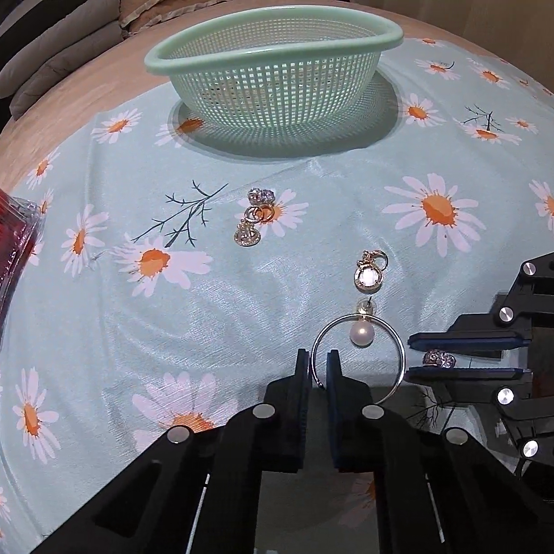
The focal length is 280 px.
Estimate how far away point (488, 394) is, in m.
0.096
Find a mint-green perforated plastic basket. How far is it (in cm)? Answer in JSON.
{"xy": [277, 65], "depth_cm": 11.1}
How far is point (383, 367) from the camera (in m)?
0.120
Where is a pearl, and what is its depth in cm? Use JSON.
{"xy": [361, 333], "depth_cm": 12.5}
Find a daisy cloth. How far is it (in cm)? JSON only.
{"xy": [143, 323], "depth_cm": 12.2}
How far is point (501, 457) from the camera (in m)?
0.106
